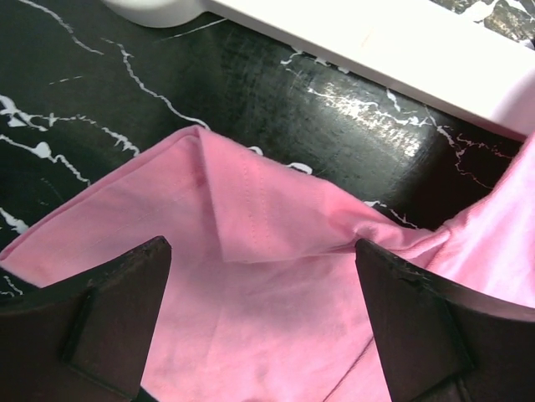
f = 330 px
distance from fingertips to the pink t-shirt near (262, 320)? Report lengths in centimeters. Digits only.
4.8

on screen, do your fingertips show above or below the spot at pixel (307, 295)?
above

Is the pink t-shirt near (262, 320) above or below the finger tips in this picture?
below

